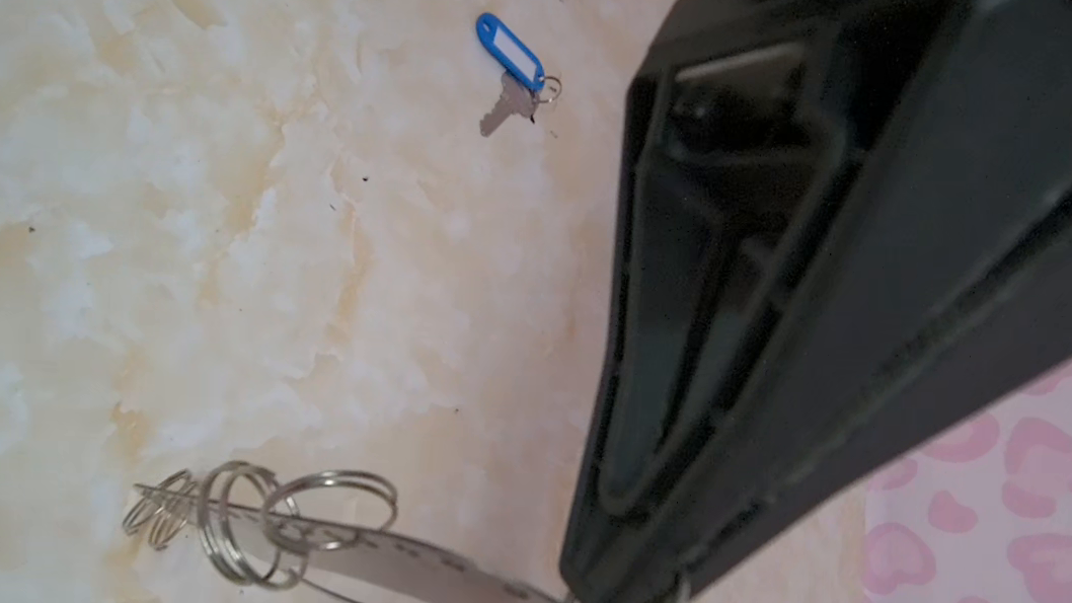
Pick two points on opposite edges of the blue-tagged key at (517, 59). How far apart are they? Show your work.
Actual size ≈ 4.8 cm
Opposite edges: (477, 19), (543, 84)
Size in the image = √((543 − 477)² + (84 − 19)²) = 93 px
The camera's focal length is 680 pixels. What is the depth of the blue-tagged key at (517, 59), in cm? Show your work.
Distance = focal length × actual size ÷ size in the image = 680 × 4.8 ÷ 93 = 35.1 cm
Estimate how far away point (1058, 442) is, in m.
0.53
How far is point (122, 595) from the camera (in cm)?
21.5
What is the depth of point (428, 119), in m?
0.33
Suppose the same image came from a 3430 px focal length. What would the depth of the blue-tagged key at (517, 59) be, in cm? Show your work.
Distance = focal length × actual size ÷ size in the image = 3430 × 4.8 ÷ 93 = 177.0 cm
